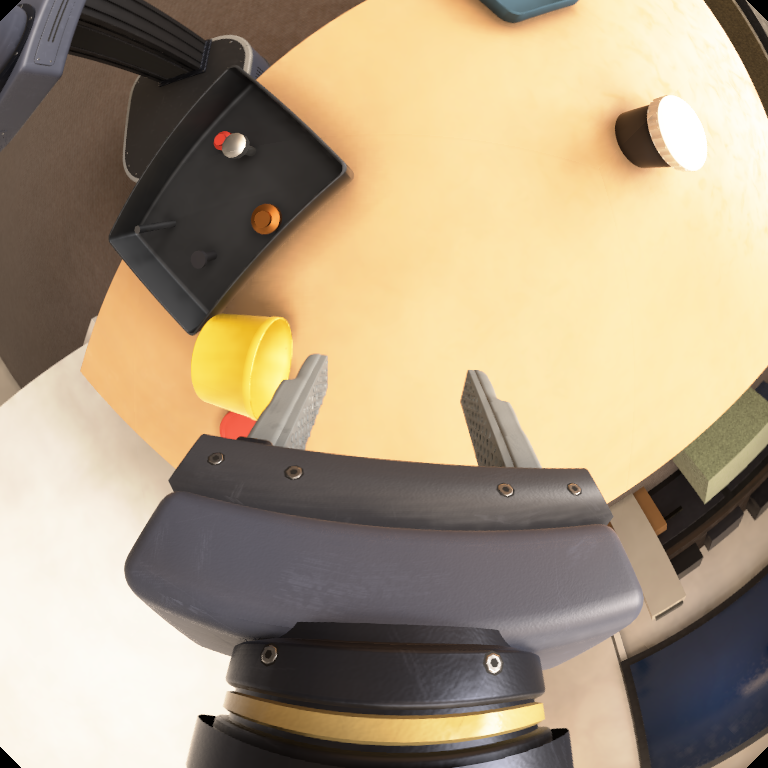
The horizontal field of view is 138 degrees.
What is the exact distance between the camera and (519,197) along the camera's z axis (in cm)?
24.8

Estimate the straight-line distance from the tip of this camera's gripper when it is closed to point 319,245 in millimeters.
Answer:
189

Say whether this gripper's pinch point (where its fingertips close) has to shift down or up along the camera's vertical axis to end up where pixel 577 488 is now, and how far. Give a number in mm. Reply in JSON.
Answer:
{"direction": "down", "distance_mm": 30}

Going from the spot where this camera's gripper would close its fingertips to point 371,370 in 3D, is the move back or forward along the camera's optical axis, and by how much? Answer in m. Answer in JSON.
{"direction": "forward", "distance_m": 0.183}

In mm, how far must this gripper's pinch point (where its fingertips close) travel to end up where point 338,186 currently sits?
184

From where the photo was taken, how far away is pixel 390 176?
0.811 ft

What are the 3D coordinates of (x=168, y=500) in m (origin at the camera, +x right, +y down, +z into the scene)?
(-0.047, 0.025, 0.055)

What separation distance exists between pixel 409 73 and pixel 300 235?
0.639ft

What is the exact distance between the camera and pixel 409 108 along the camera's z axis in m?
0.212

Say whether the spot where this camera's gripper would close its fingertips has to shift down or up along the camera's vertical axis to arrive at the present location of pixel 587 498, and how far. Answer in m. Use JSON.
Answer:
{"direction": "down", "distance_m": 0.032}

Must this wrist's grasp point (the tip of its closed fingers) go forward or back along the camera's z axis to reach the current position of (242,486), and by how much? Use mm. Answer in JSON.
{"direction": "back", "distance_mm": 100}

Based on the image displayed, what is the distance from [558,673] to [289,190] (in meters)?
2.994

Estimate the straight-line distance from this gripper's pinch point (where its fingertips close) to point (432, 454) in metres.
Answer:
0.264

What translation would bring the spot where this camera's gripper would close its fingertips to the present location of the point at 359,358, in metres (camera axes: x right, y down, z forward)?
(-0.033, -0.025, 0.176)

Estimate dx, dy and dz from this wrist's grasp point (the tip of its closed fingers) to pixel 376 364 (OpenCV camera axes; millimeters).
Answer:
(-14, -18, 179)

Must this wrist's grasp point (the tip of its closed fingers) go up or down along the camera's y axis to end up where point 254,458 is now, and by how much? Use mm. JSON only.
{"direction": "down", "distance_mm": 21}

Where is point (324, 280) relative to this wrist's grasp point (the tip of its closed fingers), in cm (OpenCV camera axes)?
(-6.5, -9.9, 13.5)

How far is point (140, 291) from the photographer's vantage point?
11.91 inches

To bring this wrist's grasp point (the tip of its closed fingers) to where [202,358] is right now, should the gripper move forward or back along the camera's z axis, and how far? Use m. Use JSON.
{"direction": "forward", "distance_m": 0.084}

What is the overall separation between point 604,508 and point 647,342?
0.384 meters
